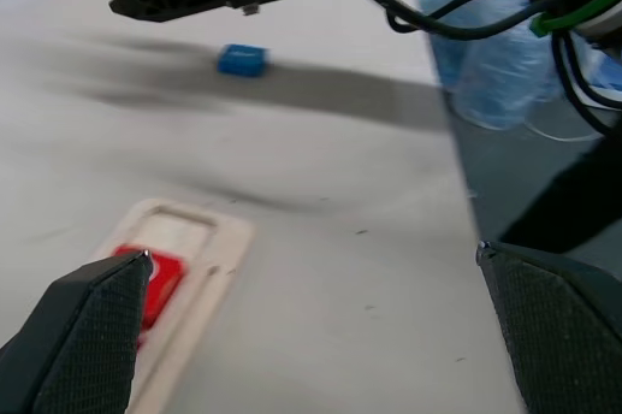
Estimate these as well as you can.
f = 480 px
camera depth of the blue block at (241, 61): 12.9 inches
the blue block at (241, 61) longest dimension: 1.4 inches
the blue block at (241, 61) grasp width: 0.9 inches
